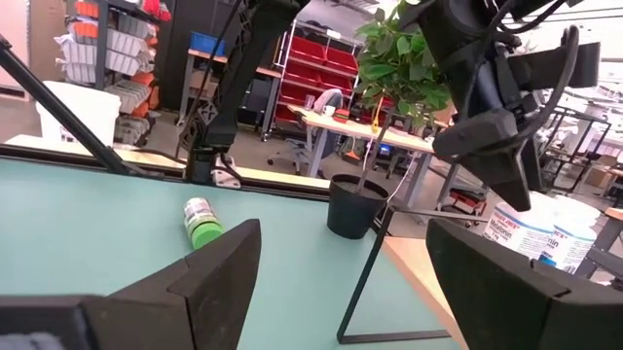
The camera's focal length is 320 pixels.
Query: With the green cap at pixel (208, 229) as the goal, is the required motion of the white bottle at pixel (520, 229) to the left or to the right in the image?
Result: left
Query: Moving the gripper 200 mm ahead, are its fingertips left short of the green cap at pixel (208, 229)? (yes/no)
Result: yes
